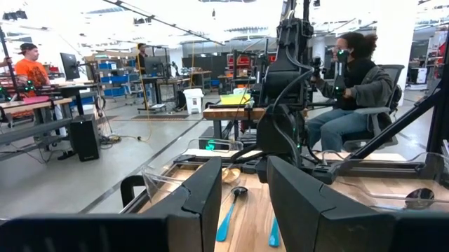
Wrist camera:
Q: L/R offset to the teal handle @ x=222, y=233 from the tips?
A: 19mm to the left
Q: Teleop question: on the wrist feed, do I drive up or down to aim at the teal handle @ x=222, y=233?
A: down
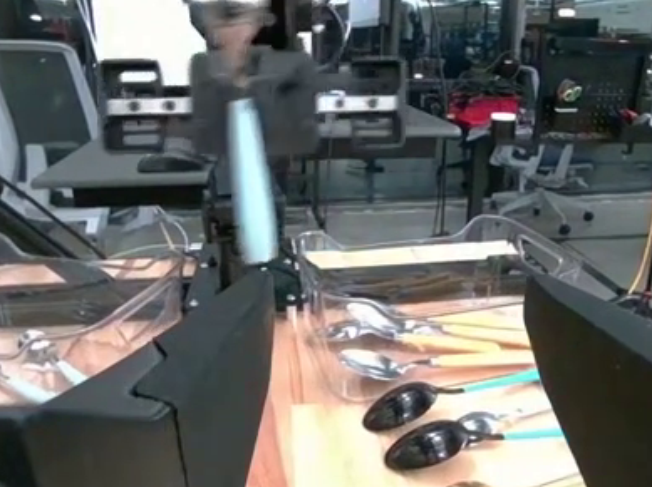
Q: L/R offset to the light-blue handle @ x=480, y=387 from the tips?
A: 95mm to the right
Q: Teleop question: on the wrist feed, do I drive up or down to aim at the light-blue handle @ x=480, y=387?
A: down
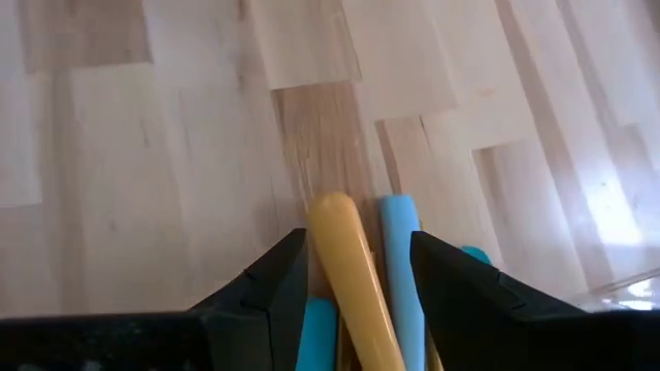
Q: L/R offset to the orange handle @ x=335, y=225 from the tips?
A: 11mm to the left
